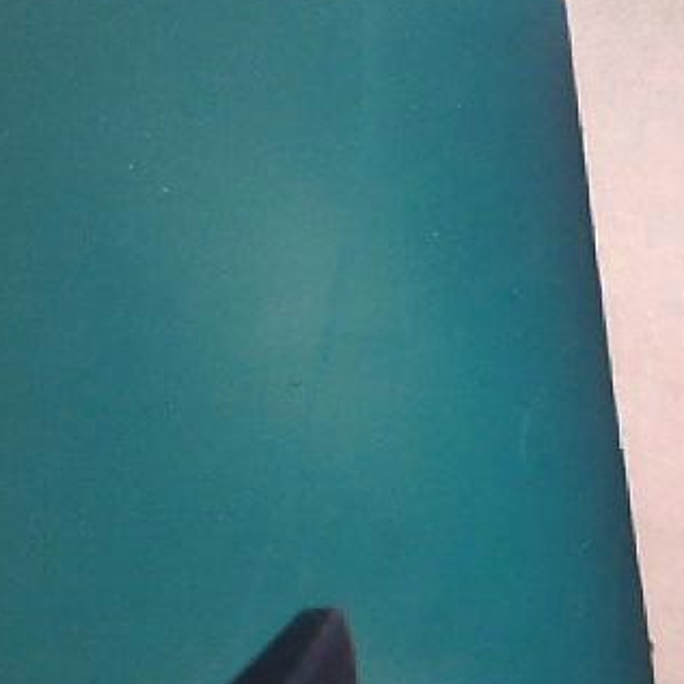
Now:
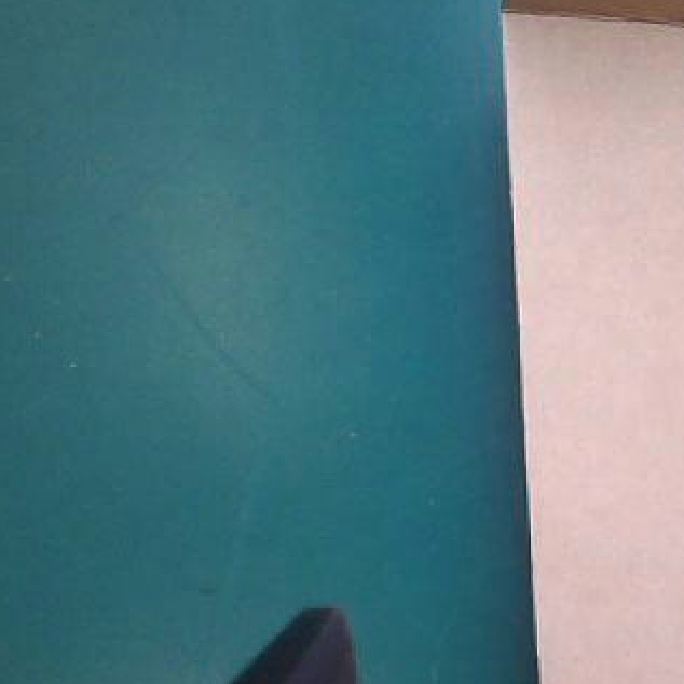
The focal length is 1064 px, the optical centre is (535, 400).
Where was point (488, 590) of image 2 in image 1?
[577, 367]
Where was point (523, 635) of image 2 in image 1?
[613, 407]
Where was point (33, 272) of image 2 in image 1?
[129, 111]
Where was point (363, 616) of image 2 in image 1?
[451, 398]
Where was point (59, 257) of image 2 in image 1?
[153, 96]
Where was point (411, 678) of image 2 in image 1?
[500, 453]
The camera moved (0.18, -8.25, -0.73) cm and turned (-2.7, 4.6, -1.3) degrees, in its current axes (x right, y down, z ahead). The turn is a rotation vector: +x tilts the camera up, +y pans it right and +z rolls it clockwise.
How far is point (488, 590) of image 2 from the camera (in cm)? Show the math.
Match in image 1: (577, 367)
Lens distortion: small
Corrected for the turn = (577, 367) rotated by (2.7, -4.6, 1.3) degrees = (493, 317)
Disparity in y = 317 - 590 = -273 px
Pixels from centre = 317 - 400 = -83 px
Depth = (focal length * move down - pixels from centre * move ahead) / disparity = (1064 * (-8.25) - (-83) * (-0.73)) / (-273) = (-8778 - 60.59) / (-273) = -8838.59 / (-273) = 32.4 cm
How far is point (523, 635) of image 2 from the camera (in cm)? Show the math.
Match in image 1: (613, 407)
Lens distortion: small
Corrected for the turn = (613, 407) rotated by (2.7, -4.6, 1.3) degrees = (528, 358)
Disparity in y = 358 - 635 = -277 px
Pixels from centre = 358 - 400 = -42 px
Depth = (focal length * move down - pixels from centre * move ahead) / disparity = (1064 * (-8.25) - (-42) * (-0.73)) / (-277) = (-8778 - 30.66) / (-277) = -8808.66 / (-277) = 31.8 cm
